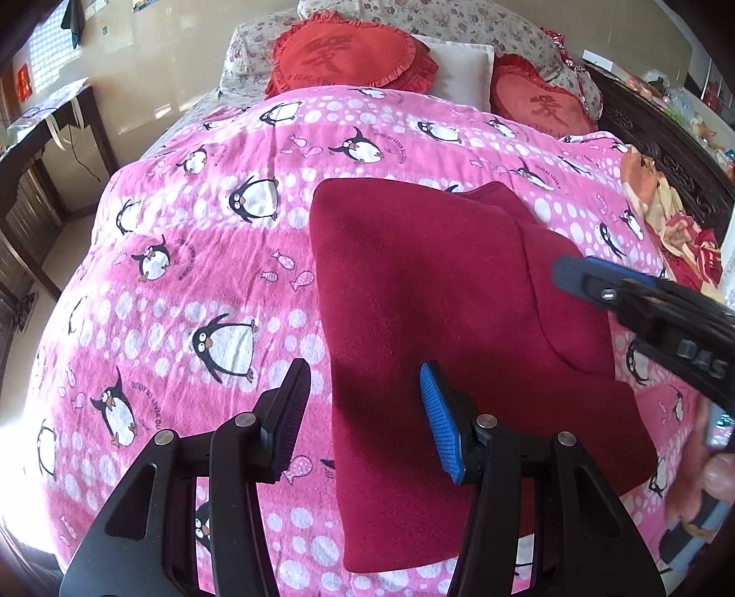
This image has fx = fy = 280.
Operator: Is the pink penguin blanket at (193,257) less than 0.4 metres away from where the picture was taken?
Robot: yep
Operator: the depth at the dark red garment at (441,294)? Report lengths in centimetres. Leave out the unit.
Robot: 15.2
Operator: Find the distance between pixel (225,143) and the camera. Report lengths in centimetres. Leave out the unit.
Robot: 25.8
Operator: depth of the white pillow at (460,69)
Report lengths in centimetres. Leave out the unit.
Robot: 52.2
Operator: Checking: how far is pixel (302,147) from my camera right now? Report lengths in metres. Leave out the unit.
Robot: 0.254
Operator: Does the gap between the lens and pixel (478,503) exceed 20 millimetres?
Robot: yep
